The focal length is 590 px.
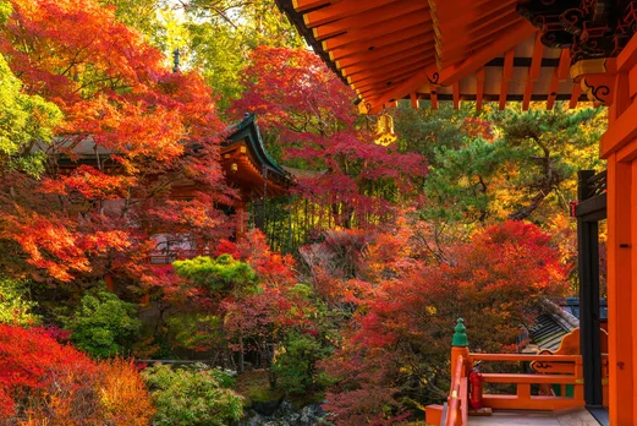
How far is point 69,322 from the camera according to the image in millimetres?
11143

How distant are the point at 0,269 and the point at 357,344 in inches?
271

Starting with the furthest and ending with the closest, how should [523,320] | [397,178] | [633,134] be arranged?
[397,178], [523,320], [633,134]

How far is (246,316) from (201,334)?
0.92 meters

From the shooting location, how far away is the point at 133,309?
11966mm

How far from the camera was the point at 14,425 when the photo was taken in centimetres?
797

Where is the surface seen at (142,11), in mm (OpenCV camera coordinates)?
(-7026, -8033, 23933)

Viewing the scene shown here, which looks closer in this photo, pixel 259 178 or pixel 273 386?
pixel 273 386

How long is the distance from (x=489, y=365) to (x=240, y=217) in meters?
8.43

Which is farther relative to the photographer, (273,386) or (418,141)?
(418,141)

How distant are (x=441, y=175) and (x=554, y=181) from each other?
7.91 ft

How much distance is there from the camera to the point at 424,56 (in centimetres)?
340

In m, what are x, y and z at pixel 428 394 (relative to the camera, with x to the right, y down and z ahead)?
(1.84, 3.03, 9.77)

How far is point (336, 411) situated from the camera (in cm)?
900

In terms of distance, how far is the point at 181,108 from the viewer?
491 inches

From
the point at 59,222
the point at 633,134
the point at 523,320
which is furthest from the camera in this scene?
the point at 59,222

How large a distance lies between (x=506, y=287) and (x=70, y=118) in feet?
27.1

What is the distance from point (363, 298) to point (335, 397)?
2.58 meters

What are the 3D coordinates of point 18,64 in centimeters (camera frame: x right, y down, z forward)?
(-549, -272, 1106)

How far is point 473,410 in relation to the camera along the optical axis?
5.33 meters

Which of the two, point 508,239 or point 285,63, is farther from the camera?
point 285,63

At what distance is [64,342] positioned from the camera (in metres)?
10.9

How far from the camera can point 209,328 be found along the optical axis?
1146 centimetres
